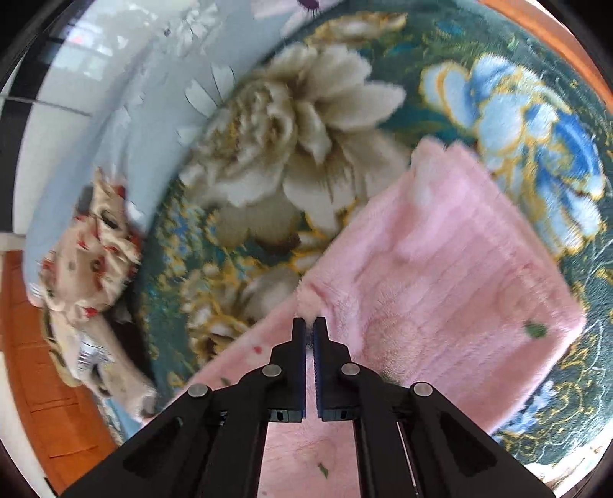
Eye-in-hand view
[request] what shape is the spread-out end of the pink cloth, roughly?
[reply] roughly rectangular
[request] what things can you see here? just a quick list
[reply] pink cloth, floral fabrics, black gripper
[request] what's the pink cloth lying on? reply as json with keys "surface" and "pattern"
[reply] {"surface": "dark green fabric", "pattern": "floral"}
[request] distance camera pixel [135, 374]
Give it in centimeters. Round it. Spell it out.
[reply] Twenty-seven centimetres.
